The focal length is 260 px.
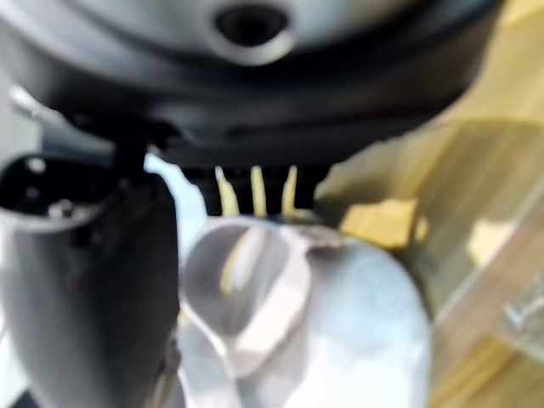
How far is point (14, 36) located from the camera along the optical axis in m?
0.038

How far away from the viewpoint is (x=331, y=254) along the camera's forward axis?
9.8cm

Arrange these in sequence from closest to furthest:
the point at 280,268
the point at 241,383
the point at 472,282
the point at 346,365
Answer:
the point at 472,282
the point at 346,365
the point at 241,383
the point at 280,268

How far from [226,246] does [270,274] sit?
0.034 meters

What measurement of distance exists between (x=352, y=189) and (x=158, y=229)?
0.302 ft

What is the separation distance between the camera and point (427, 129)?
0.090 meters

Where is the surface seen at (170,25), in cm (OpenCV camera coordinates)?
(-1.6, -2.9, 3.9)

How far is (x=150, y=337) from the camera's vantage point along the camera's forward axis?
76 mm

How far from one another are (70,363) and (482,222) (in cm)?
11.4

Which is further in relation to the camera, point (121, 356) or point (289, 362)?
point (289, 362)

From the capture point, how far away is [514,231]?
0.062 m

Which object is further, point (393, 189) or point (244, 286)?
point (244, 286)

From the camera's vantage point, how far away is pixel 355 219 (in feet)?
0.384

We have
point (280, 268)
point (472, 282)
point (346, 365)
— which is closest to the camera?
point (472, 282)

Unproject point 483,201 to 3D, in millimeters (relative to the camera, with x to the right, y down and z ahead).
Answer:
(58, -3, 70)

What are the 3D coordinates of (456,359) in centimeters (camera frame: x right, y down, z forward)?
(5.9, 4.7, 8.0)

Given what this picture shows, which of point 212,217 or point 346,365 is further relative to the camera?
point 212,217

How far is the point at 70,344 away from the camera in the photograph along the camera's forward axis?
6.1 centimetres

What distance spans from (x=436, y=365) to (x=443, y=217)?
4.7cm

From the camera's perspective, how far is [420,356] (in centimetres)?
7.5

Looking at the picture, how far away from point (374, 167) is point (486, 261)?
0.060 m

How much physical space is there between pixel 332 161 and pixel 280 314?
0.084 metres

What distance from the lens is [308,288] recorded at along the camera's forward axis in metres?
0.113
